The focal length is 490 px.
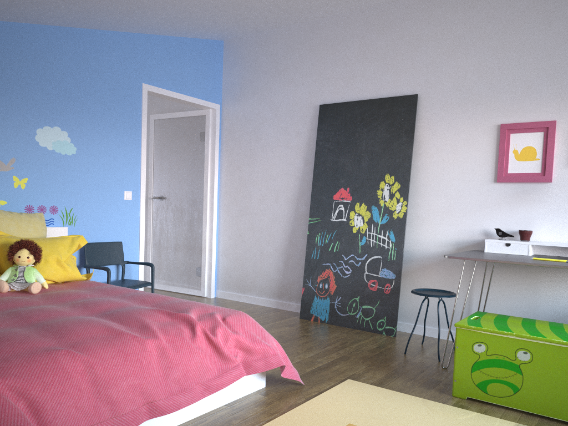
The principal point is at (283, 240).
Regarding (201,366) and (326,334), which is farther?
(326,334)

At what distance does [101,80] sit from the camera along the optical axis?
13.8 ft

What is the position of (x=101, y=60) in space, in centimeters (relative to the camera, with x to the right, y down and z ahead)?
(-156, -153, 418)

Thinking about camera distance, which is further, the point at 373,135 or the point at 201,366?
the point at 373,135

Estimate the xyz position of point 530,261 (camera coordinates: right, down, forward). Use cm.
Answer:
(151, 13, 301)

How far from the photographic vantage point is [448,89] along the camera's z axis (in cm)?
396

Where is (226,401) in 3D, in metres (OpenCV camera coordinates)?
(-0.30, 0.83, 2.54)

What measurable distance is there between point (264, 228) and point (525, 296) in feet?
8.25

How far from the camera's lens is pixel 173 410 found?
212 cm

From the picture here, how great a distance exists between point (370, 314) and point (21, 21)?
3527 mm

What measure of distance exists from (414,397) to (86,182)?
3.10 meters

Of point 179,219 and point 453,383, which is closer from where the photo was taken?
point 453,383

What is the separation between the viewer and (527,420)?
2480 mm

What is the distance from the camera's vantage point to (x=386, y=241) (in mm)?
4149

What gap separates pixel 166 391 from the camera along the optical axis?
6.96ft

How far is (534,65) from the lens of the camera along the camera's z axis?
360cm

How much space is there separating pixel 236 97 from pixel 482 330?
368 centimetres

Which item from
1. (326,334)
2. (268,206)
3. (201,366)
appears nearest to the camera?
(201,366)

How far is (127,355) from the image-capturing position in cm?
205

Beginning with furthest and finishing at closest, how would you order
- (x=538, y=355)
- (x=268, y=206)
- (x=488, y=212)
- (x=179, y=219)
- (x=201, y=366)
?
1. (x=179, y=219)
2. (x=268, y=206)
3. (x=488, y=212)
4. (x=538, y=355)
5. (x=201, y=366)

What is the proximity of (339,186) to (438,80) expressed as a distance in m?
1.20

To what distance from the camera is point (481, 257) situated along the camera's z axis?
316cm

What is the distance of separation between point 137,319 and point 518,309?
2817mm
